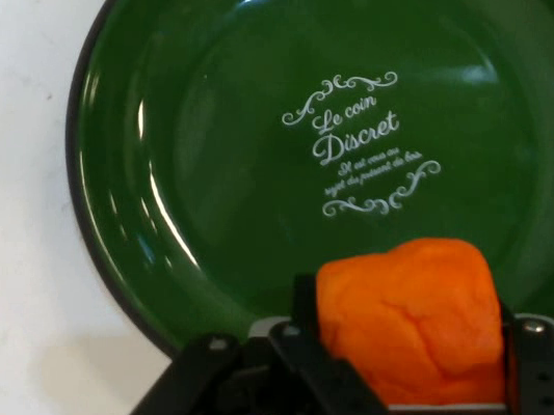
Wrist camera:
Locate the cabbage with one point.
There isn't a cabbage in this view.
Locate the green plate and estimate the distance from the camera (centimetres).
<200, 156>, 26.5 centimetres
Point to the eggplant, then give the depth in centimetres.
I don't see the eggplant anywhere in the frame.
Camera-to-spot at <324, 167> range, in centimetres? Tell me briefly.
26.5 centimetres or so.
What's the camera's distance to the spot at <146, 382>, in centimetres? Tell me briefly.
25.3 centimetres.
